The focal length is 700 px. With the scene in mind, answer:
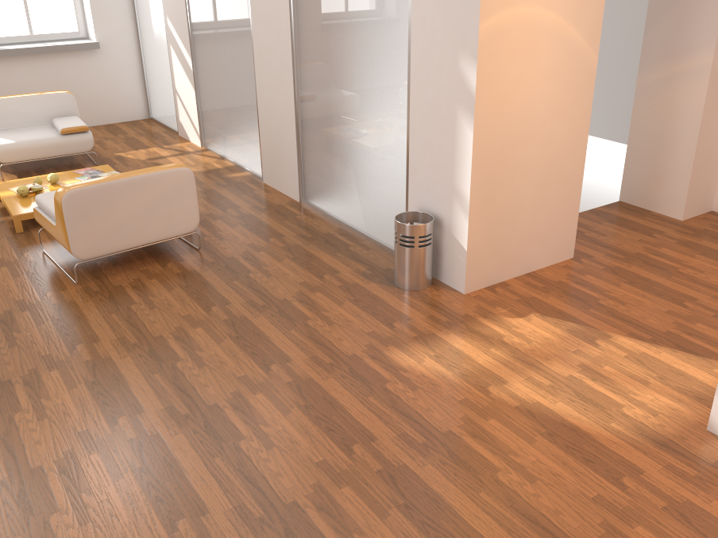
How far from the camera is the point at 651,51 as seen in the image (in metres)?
5.42

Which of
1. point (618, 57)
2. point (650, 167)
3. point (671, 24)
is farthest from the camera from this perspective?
point (618, 57)

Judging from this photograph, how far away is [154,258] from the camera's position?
5.03 metres

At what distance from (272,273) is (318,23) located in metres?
1.89

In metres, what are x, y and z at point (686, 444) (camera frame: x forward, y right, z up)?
(3.09, 1.44, -0.77)

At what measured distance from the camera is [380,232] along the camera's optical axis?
5139 mm

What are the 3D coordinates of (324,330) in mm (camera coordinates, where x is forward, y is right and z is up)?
(4050, -199, -354)

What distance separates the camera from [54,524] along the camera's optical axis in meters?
2.71

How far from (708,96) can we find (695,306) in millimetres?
1825

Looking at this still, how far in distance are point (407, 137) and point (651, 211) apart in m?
2.42

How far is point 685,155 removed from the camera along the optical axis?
5.39 meters

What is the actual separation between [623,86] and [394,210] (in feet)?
13.1

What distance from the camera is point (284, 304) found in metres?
4.35

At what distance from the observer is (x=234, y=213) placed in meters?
5.85

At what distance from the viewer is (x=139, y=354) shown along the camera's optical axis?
151 inches

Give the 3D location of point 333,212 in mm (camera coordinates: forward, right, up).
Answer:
(5658, -207, 456)

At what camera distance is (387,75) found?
15.1ft

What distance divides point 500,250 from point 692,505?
206cm

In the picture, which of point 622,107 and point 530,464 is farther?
point 622,107

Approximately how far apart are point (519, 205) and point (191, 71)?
4.48 m

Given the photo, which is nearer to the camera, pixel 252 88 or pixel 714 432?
pixel 714 432

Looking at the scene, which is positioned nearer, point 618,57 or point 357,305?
point 357,305

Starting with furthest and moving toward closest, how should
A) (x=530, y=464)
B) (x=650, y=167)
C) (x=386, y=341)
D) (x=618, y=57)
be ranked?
(x=618, y=57) > (x=650, y=167) > (x=386, y=341) > (x=530, y=464)
